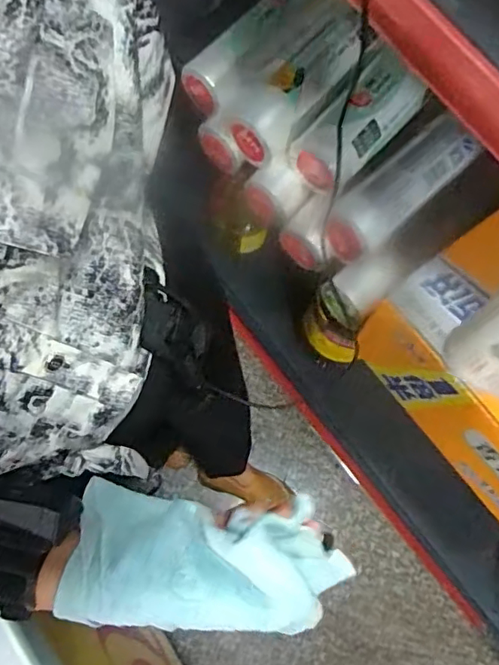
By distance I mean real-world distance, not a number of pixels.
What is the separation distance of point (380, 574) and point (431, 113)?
2.957 feet

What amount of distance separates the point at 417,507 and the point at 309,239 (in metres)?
0.64

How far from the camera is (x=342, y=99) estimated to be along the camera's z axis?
750mm

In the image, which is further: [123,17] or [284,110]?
[284,110]

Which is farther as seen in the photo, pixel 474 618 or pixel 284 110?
pixel 474 618

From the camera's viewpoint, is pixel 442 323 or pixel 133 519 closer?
pixel 133 519

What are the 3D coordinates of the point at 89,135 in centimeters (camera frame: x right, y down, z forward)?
(-7.0, -8.5, 25.4)

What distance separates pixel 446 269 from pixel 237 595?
1.489ft

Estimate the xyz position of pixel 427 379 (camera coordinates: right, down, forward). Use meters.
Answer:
(0.205, 0.056, 0.664)

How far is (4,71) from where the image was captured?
209 millimetres

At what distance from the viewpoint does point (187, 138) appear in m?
1.06

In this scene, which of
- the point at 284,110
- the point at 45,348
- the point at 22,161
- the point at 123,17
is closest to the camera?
the point at 22,161

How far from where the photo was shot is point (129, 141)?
0.919 feet

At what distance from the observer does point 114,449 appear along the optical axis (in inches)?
16.13

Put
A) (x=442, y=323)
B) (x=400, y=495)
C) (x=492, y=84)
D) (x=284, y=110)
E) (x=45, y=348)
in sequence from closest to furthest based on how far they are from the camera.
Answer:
1. (x=45, y=348)
2. (x=492, y=84)
3. (x=442, y=323)
4. (x=284, y=110)
5. (x=400, y=495)

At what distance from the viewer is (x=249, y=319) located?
1.26m

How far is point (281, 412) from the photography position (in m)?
1.28

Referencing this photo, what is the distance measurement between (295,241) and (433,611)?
2.804 ft

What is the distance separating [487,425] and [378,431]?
1.818 feet

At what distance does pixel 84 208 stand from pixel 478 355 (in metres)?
0.23

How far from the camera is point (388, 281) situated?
0.71m

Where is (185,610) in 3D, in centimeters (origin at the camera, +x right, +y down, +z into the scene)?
(-4.2, 18.2, 35.2)

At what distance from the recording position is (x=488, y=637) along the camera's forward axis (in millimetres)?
1121
